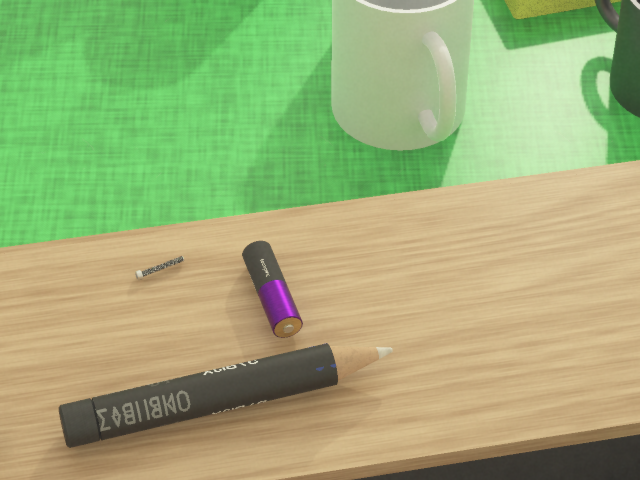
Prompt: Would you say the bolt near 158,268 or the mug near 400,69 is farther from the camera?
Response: mug

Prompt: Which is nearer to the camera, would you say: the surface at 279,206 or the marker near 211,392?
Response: marker near 211,392

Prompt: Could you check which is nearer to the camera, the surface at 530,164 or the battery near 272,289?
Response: battery near 272,289

